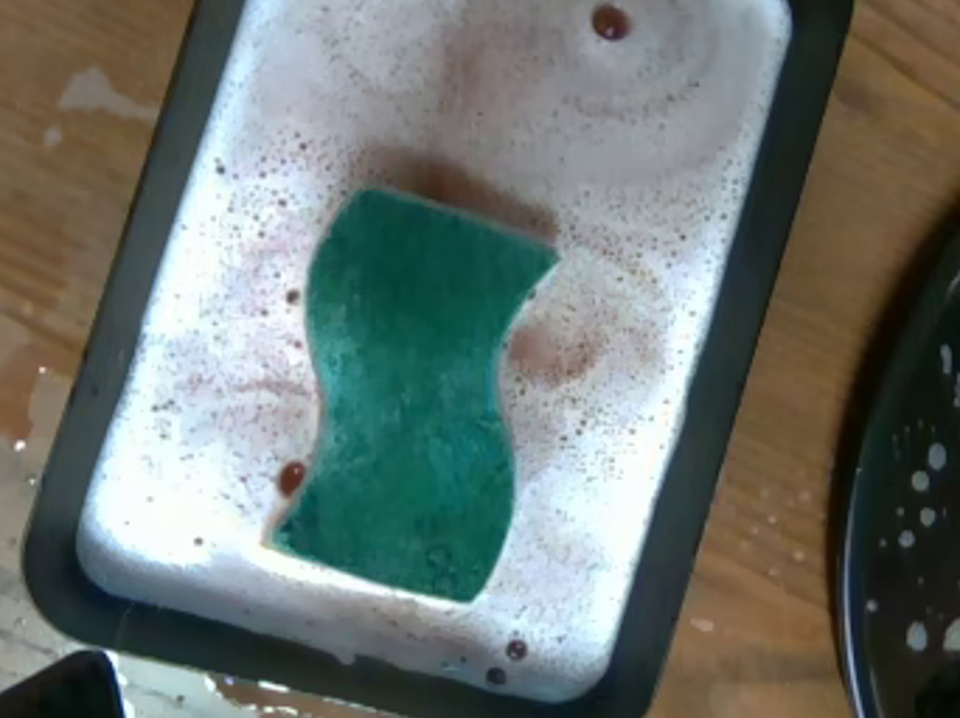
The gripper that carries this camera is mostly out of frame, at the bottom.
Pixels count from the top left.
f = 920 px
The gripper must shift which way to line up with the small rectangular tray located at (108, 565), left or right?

left

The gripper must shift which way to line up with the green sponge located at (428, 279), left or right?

left

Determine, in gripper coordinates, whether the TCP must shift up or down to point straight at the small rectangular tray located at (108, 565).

down

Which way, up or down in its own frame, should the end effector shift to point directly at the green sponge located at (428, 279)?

down

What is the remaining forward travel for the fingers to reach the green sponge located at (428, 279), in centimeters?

19.1 centimeters

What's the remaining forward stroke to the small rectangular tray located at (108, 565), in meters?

0.150 meters

